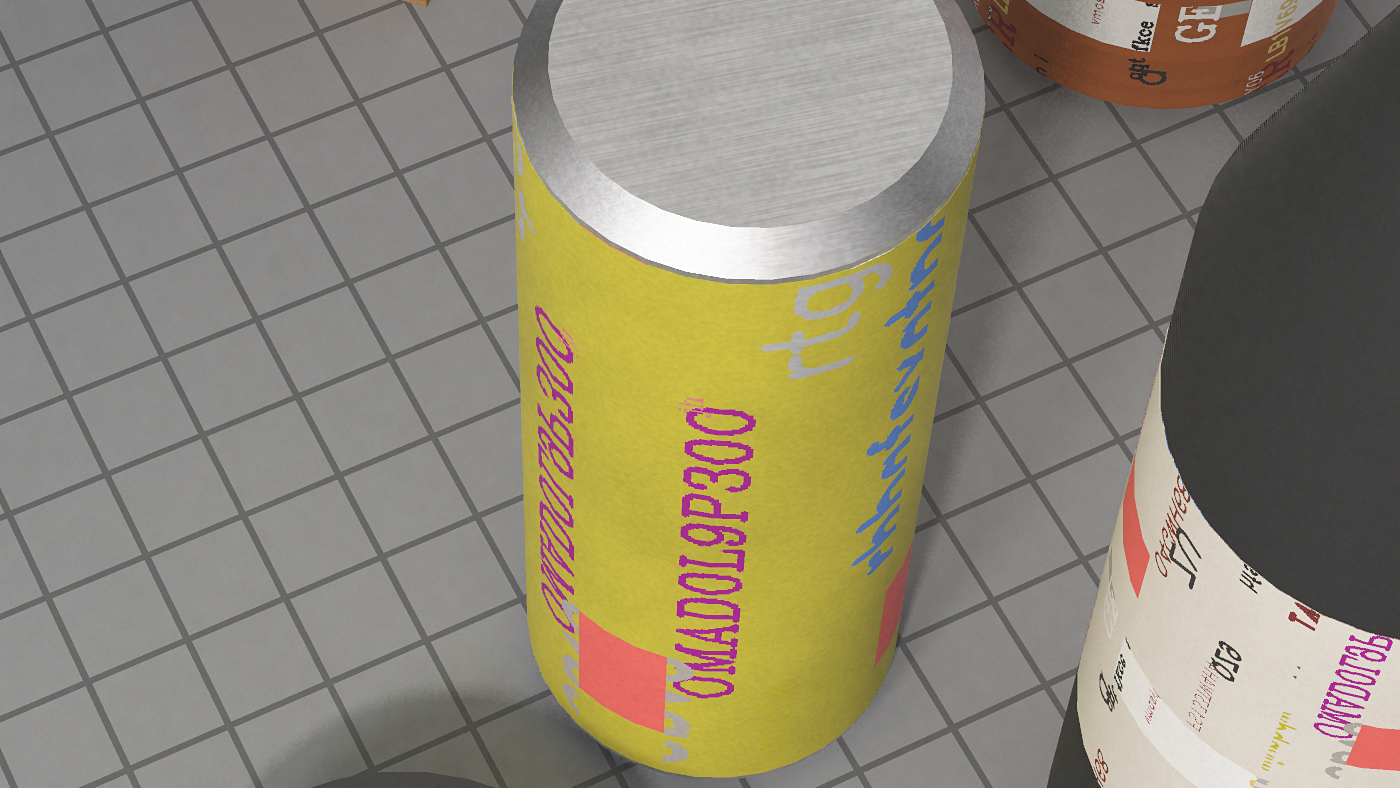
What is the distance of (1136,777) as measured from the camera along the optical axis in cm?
42.7

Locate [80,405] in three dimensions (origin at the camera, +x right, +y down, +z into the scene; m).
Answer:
(-0.092, 0.002, 0.513)

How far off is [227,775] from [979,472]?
119 millimetres

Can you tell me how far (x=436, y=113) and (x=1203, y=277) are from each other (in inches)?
8.15

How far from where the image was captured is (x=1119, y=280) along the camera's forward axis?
530mm

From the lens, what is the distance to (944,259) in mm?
391

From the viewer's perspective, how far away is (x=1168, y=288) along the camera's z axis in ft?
1.736

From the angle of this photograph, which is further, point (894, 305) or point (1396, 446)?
point (894, 305)

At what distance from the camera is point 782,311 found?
378 millimetres

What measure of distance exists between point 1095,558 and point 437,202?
11.6 centimetres

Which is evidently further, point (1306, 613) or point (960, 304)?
point (960, 304)

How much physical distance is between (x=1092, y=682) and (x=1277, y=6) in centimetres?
13.6

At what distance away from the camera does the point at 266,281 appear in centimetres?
52.5

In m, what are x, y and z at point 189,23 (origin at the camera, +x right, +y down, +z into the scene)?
(-0.082, -0.059, 0.550)

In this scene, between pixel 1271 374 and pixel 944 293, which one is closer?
pixel 1271 374

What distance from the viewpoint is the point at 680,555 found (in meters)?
0.425

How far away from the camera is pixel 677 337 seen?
38.4cm
